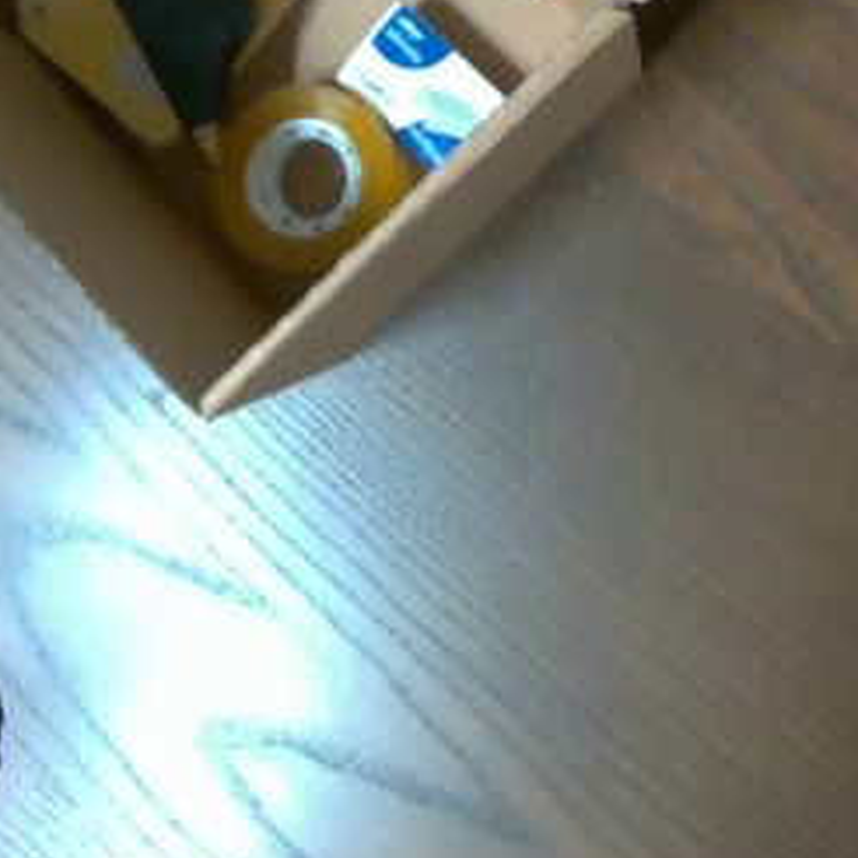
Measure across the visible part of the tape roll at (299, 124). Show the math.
Actual size ≈ 5.8 cm
Opposite edges: (232, 239), (373, 108)
Size in pixels = sqrt((373 - 232)^2 + (239 - 108)^2) = 192 px
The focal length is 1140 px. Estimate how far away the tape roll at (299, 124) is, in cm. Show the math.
Depth = focal length * actual size / size in pixels = 1140 * 5.8 / 192 = 34.4 cm
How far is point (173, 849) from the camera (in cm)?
37.6
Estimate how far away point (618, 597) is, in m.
0.35
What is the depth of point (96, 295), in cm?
26.5
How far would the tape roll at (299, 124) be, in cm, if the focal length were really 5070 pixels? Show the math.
Depth = focal length * actual size / size in pixels = 5070 * 5.8 / 192 = 153.2 cm
